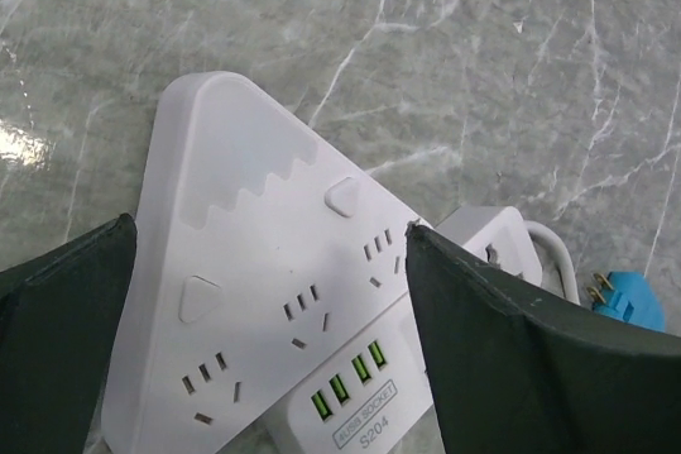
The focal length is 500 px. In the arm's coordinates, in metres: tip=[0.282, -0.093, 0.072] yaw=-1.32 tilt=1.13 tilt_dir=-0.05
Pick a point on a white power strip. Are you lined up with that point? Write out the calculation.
White power strip: pixel (272, 249)
Where the gripper would land, going straight down: (243, 234)
Error right in the picture ≈ 0.012 m
Error up in the picture ≈ -0.004 m
Picture right, in the arm's axes = (cos(yaw), sin(yaw)) = (cos(-1.32), sin(-1.32)) = (0.248, -0.969)
Picture up, in the arm's axes = (-sin(yaw), cos(yaw)) = (0.969, 0.248)
Move = error right * picture right + error up * picture up = 0.012 * (0.248, -0.969) + (-0.004) * (0.969, 0.248) = (-0.001, -0.013) m
Target = tip + move = (0.282, -0.093) + (-0.001, -0.013) = (0.281, -0.106) m
Length of the move = sqrt((-0.001)^2 + (-0.013)^2) = 0.013 m
Lined up (within 0.02 m)? 0.013 < 0.02, so yes
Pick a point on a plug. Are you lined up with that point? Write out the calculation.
Plug: pixel (623, 297)
Where the gripper would land, going straight down: (243, 234)
Error right in the picture ≈ 0.290 m
Error up in the picture ≈ -0.032 m
Picture right, in the arm's axes = (cos(yaw), sin(yaw)) = (cos(-1.32), sin(-1.32)) = (0.248, -0.969)
Picture up, in the arm's axes = (-sin(yaw), cos(yaw)) = (0.969, 0.248)
Move = error right * picture right + error up * picture up = 0.290 * (0.248, -0.969) + (-0.032) * (0.969, 0.248) = (0.041, -0.289) m
Target = tip + move = (0.282, -0.093) + (0.041, -0.289) = (0.323, -0.382) m
Length of the move = sqrt(0.041^2 + (-0.289)^2) = 0.292 m
Lined up (within 0.02 m)? 0.292 >= 0.02, so no
